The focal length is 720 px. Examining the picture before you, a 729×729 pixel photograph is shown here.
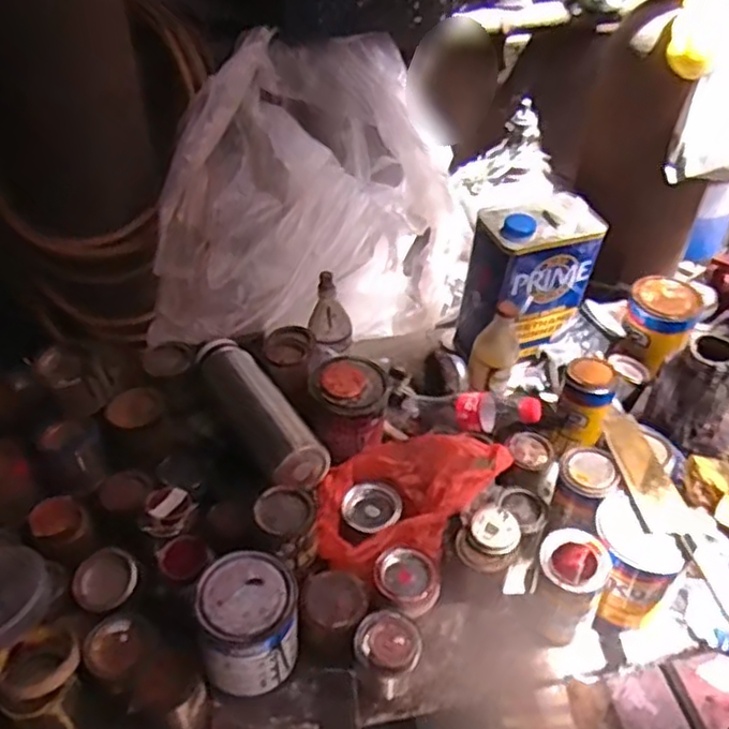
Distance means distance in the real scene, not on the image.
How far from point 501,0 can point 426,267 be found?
0.551 metres

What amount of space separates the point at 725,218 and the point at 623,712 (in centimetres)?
110.7

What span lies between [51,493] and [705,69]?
3.704ft

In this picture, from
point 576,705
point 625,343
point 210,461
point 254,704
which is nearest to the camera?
point 254,704

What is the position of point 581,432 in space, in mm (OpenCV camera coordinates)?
(292, 92, 962)

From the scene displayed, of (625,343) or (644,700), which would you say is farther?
(644,700)

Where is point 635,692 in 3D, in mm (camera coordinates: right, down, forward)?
(565, 684, 1494)

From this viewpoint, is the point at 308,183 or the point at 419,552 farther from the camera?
the point at 308,183

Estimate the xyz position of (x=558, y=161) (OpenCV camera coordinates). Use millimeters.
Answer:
(399, -419, 1476)

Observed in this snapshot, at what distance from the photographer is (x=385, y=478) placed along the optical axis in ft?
2.995

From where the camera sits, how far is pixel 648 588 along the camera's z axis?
0.790 m

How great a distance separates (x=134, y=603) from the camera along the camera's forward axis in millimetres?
801

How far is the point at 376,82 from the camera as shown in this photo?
4.163ft

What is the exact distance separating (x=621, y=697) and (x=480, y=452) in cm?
95.0

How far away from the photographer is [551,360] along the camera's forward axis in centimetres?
108.4

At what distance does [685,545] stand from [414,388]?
47.5 centimetres

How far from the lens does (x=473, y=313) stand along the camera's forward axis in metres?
1.115

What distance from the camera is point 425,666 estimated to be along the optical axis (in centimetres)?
81.3

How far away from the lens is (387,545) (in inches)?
32.87

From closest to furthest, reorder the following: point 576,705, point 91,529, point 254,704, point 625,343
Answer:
point 254,704 < point 91,529 < point 625,343 < point 576,705

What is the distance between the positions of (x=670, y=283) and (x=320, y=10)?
0.747 m

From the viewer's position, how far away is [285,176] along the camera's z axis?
1167 millimetres

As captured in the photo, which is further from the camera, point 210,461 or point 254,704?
point 210,461
